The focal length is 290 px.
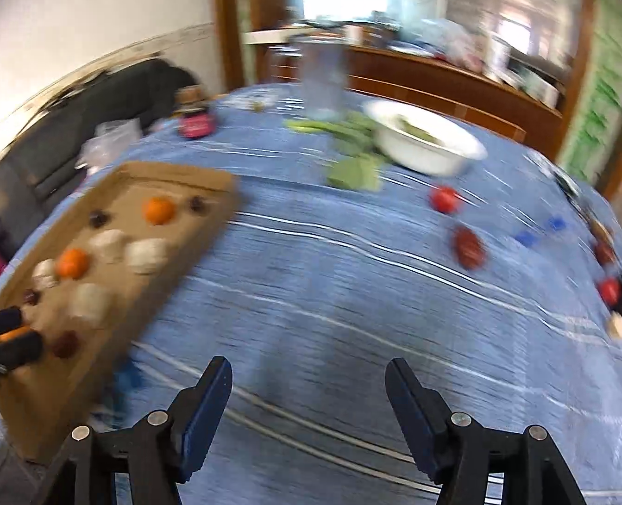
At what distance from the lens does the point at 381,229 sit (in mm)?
256

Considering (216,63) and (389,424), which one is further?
(216,63)

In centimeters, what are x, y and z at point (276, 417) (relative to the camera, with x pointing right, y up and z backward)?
(-2.0, -9.8, -14.7)

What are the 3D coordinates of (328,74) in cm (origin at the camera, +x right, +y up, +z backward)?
(2.5, 25.6, -34.9)

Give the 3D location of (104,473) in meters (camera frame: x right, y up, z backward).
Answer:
(-0.058, -0.059, -0.044)

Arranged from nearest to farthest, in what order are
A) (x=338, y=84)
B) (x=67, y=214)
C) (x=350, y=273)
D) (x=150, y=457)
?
(x=150, y=457)
(x=350, y=273)
(x=67, y=214)
(x=338, y=84)

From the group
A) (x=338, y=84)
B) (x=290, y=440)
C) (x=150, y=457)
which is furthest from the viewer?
(x=338, y=84)

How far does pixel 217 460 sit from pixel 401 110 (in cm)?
43.8

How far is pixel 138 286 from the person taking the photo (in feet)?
0.696

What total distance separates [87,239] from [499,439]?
0.386 metres

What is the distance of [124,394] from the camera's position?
15.1 centimetres

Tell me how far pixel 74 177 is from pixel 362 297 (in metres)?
1.141

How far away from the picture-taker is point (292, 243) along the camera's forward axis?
0.798ft

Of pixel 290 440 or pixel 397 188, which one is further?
pixel 397 188

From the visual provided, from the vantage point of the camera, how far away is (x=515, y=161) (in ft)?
1.225

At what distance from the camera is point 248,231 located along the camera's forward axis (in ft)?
0.840

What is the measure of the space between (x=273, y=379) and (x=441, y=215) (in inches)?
8.57

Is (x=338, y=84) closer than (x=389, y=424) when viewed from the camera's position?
No

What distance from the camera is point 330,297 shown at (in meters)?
0.205

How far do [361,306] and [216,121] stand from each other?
0.428 m

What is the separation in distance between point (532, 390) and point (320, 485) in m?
0.167

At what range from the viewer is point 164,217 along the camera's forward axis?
25.9cm

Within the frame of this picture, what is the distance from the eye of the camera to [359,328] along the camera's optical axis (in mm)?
188
